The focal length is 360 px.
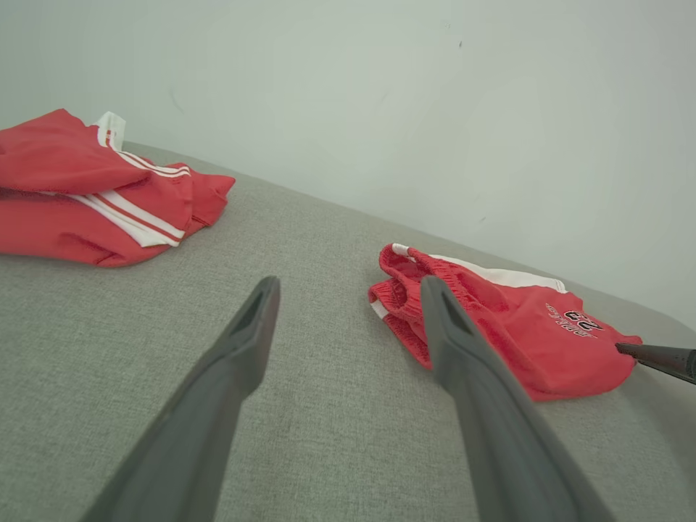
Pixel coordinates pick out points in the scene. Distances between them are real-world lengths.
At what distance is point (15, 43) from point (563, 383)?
817 millimetres

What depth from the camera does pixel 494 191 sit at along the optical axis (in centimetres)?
62.7

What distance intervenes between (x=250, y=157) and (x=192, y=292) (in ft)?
1.298

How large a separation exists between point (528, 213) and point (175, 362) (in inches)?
25.24

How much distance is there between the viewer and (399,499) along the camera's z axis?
192 mm

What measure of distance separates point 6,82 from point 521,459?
796mm

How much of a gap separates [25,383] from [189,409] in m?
0.178

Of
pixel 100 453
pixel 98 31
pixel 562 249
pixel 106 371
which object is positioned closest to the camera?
pixel 100 453

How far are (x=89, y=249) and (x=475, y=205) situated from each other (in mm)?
584

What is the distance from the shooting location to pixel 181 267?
26.3 cm

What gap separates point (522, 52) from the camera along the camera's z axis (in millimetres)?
511

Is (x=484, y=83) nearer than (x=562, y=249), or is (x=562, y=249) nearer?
(x=484, y=83)

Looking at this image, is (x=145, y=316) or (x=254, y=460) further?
(x=145, y=316)

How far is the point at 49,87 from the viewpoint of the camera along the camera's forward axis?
0.524 m

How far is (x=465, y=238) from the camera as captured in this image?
679 mm

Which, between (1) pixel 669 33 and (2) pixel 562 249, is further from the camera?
(2) pixel 562 249

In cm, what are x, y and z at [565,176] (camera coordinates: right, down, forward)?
(38.3, -14.9, 61.4)

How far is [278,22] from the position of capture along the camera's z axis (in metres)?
0.486

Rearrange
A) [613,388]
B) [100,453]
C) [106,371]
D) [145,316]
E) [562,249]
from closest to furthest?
1. [100,453]
2. [106,371]
3. [145,316]
4. [613,388]
5. [562,249]

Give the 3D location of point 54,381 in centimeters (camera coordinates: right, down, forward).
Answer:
(-15.1, 6.2, 17.7)

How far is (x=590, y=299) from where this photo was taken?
1.622 ft

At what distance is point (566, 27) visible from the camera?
0.495m

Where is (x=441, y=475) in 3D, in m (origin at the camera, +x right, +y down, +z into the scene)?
(0.055, 0.126, 0.209)
